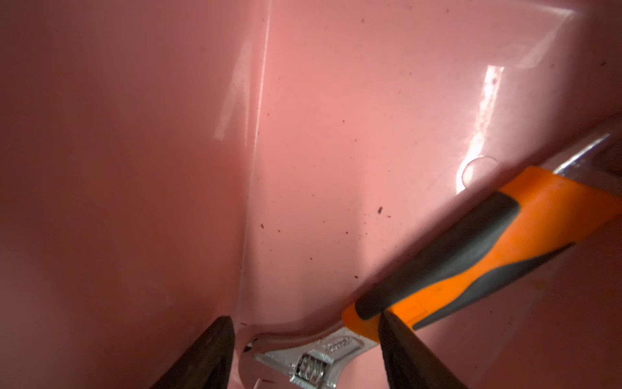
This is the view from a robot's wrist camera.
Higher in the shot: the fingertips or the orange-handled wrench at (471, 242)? In the shot, the orange-handled wrench at (471, 242) appears higher than the fingertips.
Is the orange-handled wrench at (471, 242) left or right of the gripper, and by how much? Roughly 2.3in to the right.
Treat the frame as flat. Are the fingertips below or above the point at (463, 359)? In the frame, the fingertips are above the point at (463, 359).
